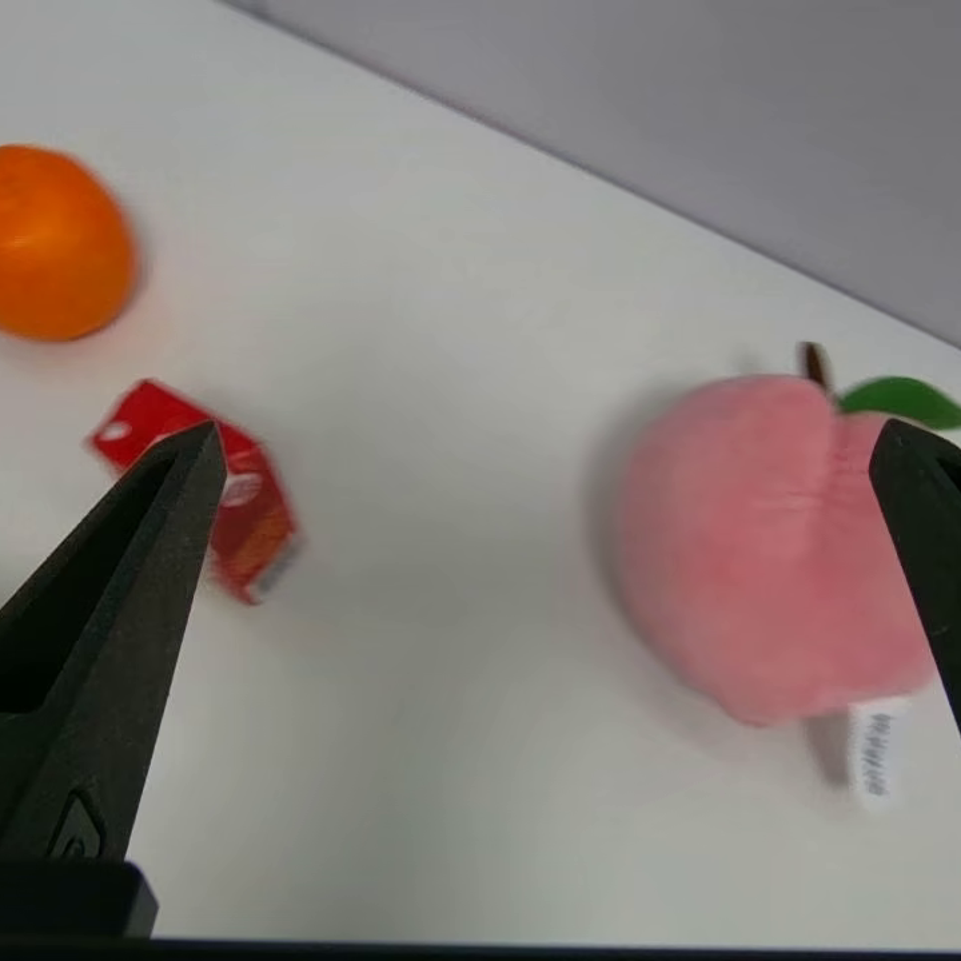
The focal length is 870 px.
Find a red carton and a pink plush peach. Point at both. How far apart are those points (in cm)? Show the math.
Red carton: at (252, 542), depth ~ 30.3 cm
Pink plush peach: at (762, 585), depth ~ 27.0 cm
Difference across the image ~ 16.8 cm
Depth difference = 30.3 - 27.0 = 3.3 cm
Total distance = sqrt(difference across the image**2 + depth difference**2) = sqrt(16.8**2 + 3.3**2) = 17.1 cm
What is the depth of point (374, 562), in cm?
34.7
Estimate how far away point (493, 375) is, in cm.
38.7
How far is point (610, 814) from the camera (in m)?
0.309
